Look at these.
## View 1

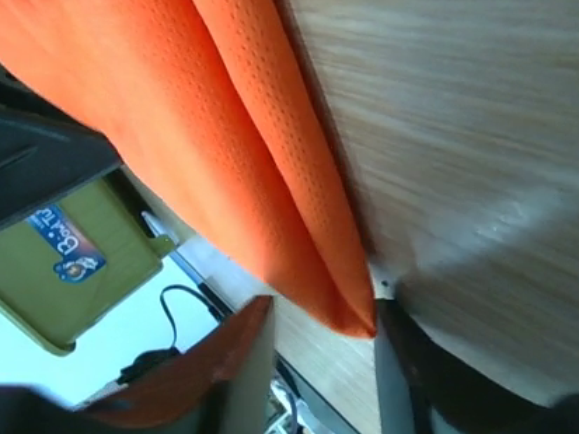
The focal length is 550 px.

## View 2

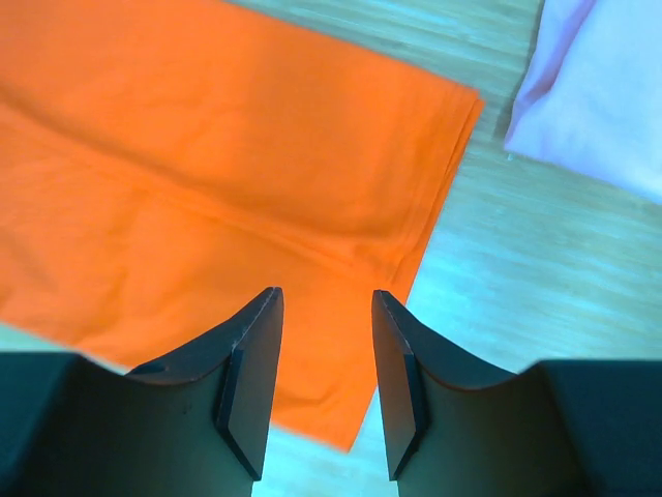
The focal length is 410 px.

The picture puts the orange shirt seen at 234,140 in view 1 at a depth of 113 millimeters.
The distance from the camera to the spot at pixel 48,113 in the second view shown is 316 millimeters.
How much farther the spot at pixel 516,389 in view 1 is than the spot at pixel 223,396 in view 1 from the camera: 35 millimeters.
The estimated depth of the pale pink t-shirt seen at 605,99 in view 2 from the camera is 238 millimeters.
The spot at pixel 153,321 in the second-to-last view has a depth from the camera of 931 millimeters.
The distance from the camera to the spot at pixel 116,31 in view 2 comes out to 301 millimeters.
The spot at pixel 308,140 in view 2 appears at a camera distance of 297 millimeters.
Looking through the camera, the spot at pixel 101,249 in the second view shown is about 327 millimeters away.
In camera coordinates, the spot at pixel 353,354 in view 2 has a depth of 316 millimeters.
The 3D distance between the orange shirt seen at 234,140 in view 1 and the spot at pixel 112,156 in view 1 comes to 143 millimeters.
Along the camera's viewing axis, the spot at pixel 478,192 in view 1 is 78 millimeters out.
